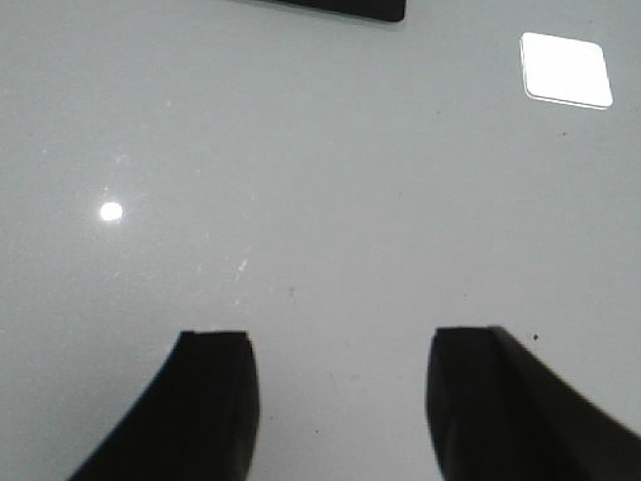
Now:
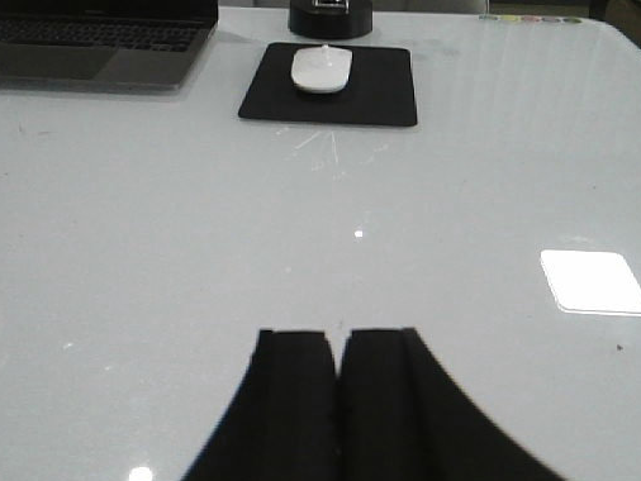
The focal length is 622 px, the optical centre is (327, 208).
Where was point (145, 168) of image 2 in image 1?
[104, 59]
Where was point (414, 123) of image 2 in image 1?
[402, 17]
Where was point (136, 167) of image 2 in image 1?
[94, 56]
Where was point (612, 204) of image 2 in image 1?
[576, 155]
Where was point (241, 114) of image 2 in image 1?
out of view
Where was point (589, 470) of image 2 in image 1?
hidden
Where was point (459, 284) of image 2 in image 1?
[409, 248]
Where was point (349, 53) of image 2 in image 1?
out of view
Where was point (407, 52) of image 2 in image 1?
out of view
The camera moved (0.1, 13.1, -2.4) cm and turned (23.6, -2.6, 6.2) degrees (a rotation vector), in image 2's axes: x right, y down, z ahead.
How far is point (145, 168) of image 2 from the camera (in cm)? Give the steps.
In image 1: (104, 59)
Lens distortion: small
Corrected for the turn = (104, 59) rotated by (-23.6, 2.6, -6.2) degrees = (136, 342)
Shift in y = 342 - 168 = 174 px
Pixels from centre = 342 - 208 = 134 px
Depth = (focal length * move down - pixels from centre * move ahead) / shift = (622 * 13.1 - 134 * (-2.4)) / 174 = (8148.2 - (-321.6)) / 174 = 8469.8 / 174 = 48.7 cm
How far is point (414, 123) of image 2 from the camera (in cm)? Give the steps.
In image 1: (402, 17)
Lens distortion: small
Corrected for the turn = (402, 17) rotated by (-23.6, 2.6, -6.2) degrees = (421, 270)
Shift in y = 270 - 123 = 147 px
Pixels from centre = 270 - 208 = 62 px
Depth = (focal length * move down - pixels from centre * move ahead) / shift = (622 * 13.1 - 62 * (-2.4)) / 147 = (8148.2 - (-148.8)) / 147 = 8297 / 147 = 56.4 cm
